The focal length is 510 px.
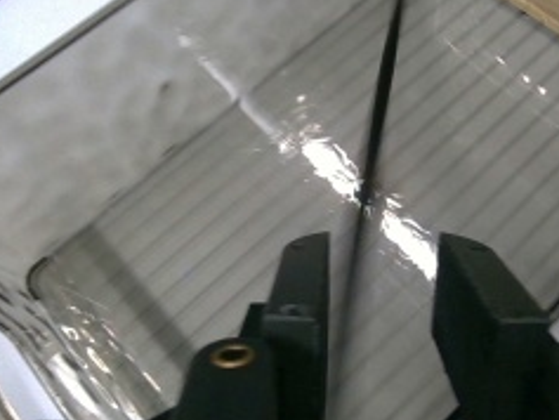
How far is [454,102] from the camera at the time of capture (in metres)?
0.215

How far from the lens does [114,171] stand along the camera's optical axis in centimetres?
21.6

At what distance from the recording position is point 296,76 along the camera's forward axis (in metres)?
0.234

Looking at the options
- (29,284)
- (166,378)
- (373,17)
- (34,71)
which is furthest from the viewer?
(373,17)

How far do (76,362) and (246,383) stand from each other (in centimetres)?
16.1

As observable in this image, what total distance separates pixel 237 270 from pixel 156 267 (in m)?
0.033

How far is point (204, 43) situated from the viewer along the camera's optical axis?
0.661 ft

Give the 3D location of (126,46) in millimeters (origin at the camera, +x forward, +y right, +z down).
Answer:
(180, -51, -55)

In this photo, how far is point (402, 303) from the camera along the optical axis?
18.8 cm

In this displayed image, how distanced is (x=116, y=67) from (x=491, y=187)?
0.146 meters

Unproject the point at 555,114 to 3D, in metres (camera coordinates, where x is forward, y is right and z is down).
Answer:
(0.205, 0.115, -0.040)

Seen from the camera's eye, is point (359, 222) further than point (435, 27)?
No

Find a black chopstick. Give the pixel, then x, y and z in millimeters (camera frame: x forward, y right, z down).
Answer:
(373, 130), at (217, 40, -33)

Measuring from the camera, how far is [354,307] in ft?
0.625

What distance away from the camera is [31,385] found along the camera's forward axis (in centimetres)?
20.3

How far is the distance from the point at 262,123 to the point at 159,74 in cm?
5.0

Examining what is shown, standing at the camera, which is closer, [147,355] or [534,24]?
[147,355]

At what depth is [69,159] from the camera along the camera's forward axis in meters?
0.198
